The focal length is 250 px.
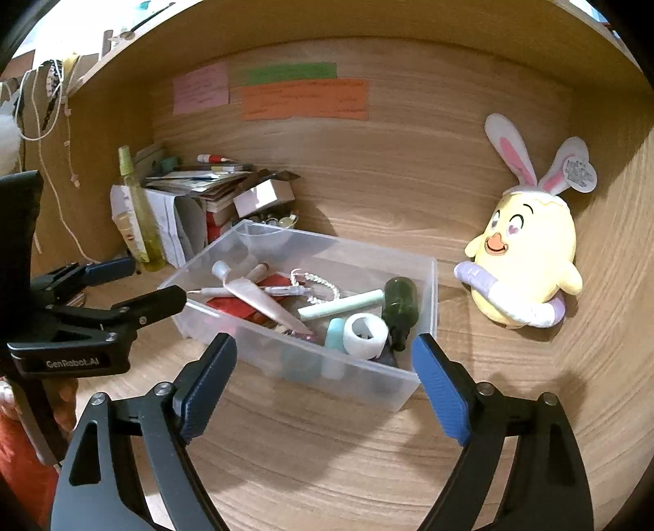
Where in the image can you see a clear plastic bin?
[433,294]

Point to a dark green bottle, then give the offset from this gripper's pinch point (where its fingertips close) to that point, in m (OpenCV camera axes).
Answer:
[401,302], offset (0.082, -0.003, 0.129)

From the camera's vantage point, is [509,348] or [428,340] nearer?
[428,340]

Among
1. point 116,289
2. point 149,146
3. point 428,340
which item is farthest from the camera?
point 149,146

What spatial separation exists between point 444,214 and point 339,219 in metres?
0.18

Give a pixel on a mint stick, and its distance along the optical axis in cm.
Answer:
[339,309], 29.4 cm

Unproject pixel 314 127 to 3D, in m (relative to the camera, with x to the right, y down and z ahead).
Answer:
(-0.012, -0.222, 0.344)

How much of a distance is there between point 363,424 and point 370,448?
0.080 feet

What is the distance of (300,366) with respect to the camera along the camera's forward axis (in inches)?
7.86

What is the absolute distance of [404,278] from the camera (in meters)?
0.29

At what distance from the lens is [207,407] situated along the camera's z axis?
7.6 cm

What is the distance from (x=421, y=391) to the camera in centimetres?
21.6

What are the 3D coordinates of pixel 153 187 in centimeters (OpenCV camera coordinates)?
(-28.7, -14.2, 34.0)

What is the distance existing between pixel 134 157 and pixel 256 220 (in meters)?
0.28

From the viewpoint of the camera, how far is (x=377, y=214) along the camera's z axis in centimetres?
39.5

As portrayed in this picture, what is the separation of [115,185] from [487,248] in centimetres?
62.6

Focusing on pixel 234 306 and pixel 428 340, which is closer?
pixel 428 340

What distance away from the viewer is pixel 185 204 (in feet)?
1.04

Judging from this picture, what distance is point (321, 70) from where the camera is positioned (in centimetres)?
28.5

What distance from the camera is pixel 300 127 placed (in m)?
0.35

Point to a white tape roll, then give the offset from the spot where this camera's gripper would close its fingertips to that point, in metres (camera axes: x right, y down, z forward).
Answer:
[366, 333], offset (0.040, 0.022, 0.101)
